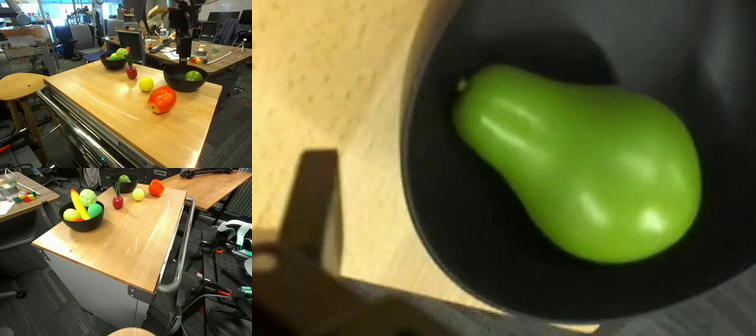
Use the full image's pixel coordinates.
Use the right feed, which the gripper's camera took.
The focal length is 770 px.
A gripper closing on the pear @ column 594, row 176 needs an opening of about 8.3 centimeters.
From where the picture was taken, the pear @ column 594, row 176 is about 26.1 centimeters away.
